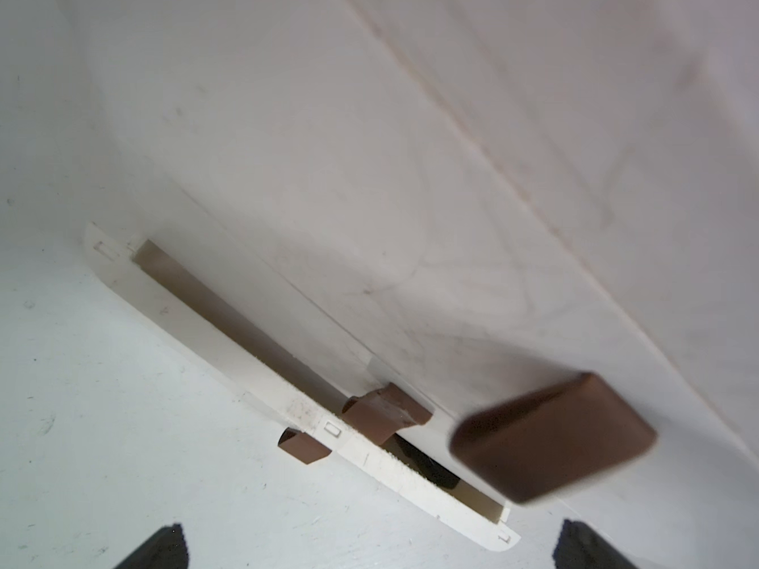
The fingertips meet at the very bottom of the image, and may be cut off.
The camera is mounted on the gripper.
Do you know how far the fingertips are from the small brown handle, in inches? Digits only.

5.1

